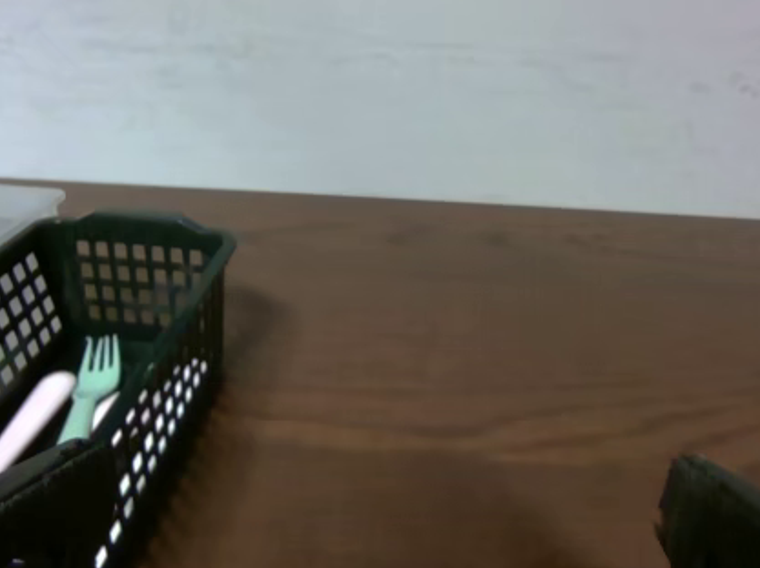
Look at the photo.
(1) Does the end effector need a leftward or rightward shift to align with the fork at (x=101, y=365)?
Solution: left
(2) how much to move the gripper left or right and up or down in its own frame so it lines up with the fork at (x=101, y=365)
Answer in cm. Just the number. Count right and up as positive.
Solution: (-17.3, -12.6)
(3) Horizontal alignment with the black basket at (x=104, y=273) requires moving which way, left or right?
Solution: left
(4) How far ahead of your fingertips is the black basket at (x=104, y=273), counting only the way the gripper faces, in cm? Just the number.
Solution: 26.8
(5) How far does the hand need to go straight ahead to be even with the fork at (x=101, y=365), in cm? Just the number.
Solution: 23.3
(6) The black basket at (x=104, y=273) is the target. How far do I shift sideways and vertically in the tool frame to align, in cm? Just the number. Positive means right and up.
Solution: (-17.7, -8.1)
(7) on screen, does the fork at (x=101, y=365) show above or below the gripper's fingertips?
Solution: above
